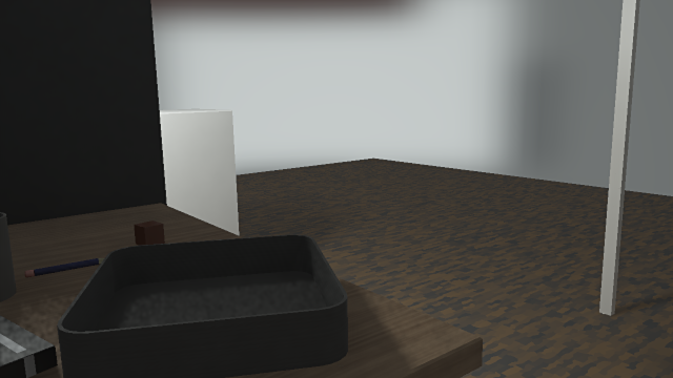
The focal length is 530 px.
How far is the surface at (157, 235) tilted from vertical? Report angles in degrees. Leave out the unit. 0
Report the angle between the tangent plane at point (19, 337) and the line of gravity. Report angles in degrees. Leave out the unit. 90
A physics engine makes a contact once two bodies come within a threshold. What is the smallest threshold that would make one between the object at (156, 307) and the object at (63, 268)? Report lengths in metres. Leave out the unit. 0.11
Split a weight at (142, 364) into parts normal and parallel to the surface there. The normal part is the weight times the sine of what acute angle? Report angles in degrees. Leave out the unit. 0
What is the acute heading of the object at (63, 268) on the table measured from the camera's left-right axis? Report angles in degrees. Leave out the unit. 34
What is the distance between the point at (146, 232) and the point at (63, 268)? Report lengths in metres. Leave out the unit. 0.13
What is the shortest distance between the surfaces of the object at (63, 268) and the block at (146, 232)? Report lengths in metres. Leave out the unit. 0.06
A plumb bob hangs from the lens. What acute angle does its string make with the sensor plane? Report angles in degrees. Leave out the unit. 10
